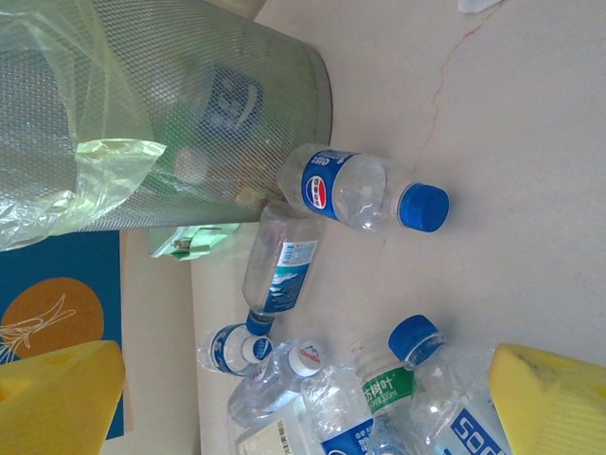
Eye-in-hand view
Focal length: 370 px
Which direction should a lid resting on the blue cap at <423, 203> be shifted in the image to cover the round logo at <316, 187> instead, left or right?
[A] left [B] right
[A]
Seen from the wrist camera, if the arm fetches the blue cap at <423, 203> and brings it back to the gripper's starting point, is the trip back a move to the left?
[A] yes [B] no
[A]
